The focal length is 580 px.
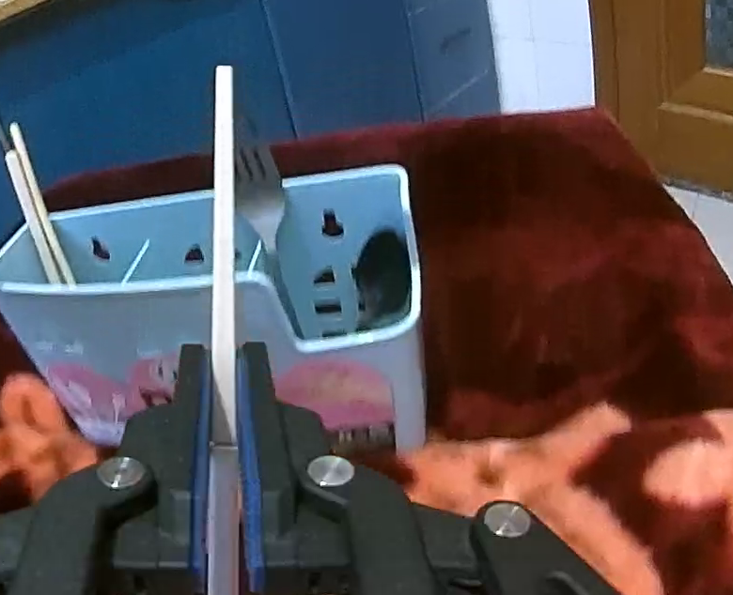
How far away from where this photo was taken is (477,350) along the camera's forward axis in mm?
301

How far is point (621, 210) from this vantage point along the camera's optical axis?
34.6cm

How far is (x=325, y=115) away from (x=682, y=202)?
94.2 cm

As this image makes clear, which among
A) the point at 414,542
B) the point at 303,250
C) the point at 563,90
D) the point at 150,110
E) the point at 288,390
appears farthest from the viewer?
the point at 563,90

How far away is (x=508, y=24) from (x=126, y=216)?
4.651 feet

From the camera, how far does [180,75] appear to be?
2.514 feet

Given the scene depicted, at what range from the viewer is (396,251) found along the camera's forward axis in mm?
246

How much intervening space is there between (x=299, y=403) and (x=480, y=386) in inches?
4.11

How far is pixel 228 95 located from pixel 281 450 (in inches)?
3.63

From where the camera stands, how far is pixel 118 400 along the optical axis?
24.6 cm

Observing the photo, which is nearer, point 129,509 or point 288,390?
point 129,509

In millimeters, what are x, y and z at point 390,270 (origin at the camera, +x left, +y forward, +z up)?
(-10, 251, 11)

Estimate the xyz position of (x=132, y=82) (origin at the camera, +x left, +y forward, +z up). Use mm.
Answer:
(317, 707, 297)

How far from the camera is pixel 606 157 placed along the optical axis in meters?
0.398

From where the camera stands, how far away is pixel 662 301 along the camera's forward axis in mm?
283

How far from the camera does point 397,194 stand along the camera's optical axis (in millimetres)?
234

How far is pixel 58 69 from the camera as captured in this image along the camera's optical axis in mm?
617

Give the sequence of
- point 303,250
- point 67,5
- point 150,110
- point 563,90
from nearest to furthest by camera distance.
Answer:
1. point 303,250
2. point 67,5
3. point 150,110
4. point 563,90

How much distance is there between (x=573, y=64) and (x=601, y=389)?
1.321 meters

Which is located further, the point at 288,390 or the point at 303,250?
the point at 303,250

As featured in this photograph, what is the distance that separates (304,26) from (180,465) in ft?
3.198

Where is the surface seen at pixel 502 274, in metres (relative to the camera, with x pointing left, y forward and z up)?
(-0.080, 0.333, 0.012)

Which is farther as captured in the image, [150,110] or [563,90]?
[563,90]
